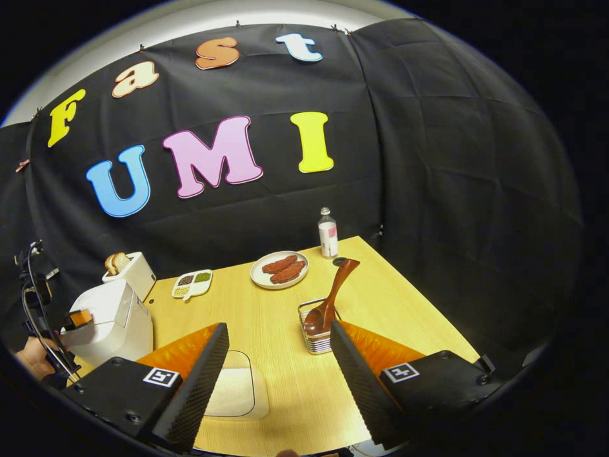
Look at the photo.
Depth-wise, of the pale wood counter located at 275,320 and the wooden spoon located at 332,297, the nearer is the wooden spoon.
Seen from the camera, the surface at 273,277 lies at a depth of 626 millimetres.
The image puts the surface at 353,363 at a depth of 87 millimetres.
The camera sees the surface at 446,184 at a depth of 670 millimetres.
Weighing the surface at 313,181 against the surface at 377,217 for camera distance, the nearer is the surface at 313,181.
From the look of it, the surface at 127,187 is 592 millimetres from the camera.
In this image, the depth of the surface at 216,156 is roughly 695 millimetres.
